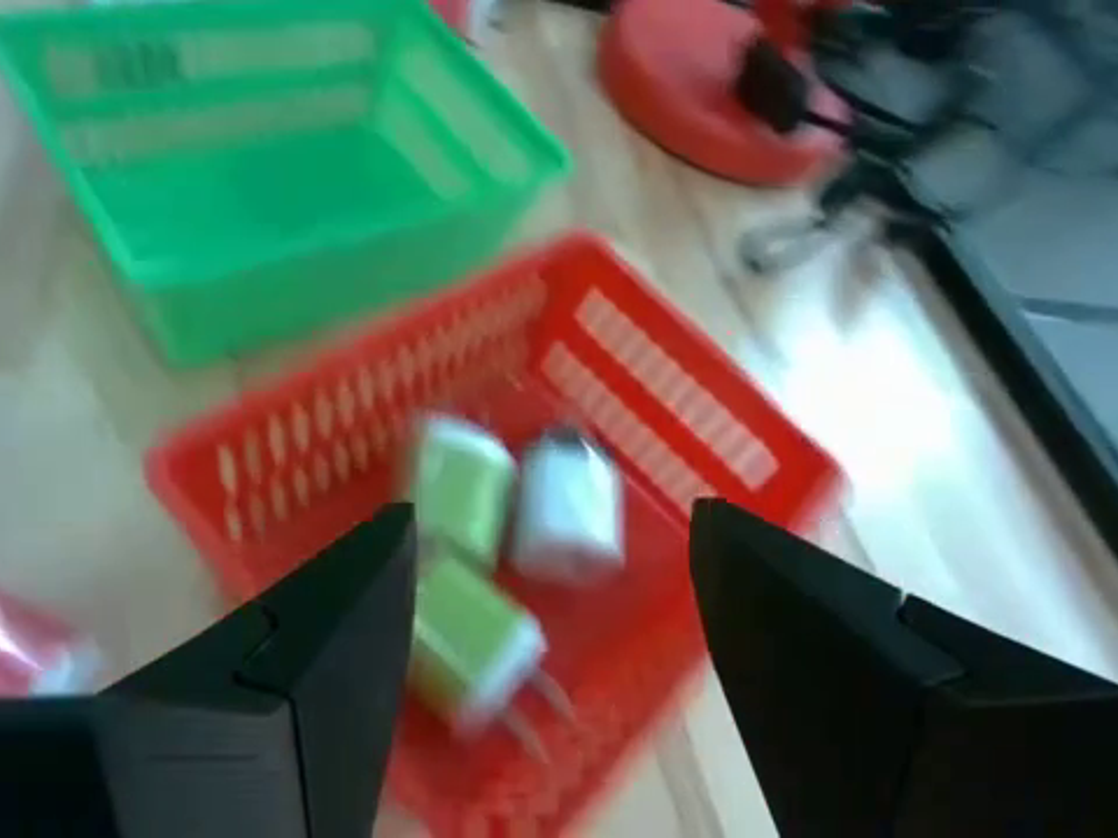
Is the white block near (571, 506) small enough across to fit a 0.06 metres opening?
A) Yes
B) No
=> A) Yes
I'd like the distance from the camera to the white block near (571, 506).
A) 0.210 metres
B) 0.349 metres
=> A) 0.210 metres
